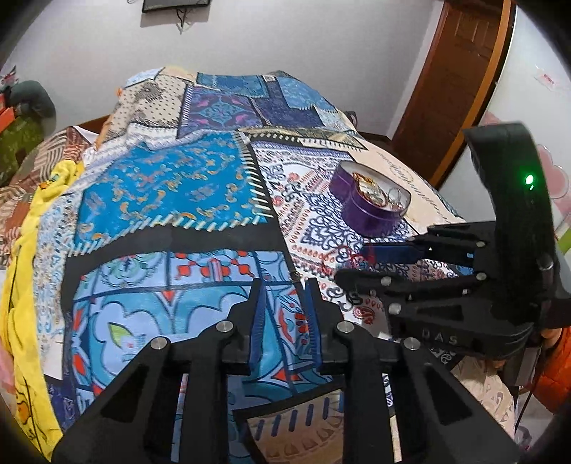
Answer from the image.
Query: the depth at the spot at (187, 239)? Roughly is fine.
Result: 6 inches
Query: the depth at the spot at (211, 176)? Roughly is fine.
Result: 9 inches
Query: the depth at the spot at (273, 284)? Roughly is fine.
Result: 6 inches
Query: the depth at the spot at (194, 277)? Roughly is fine.
Result: 5 inches
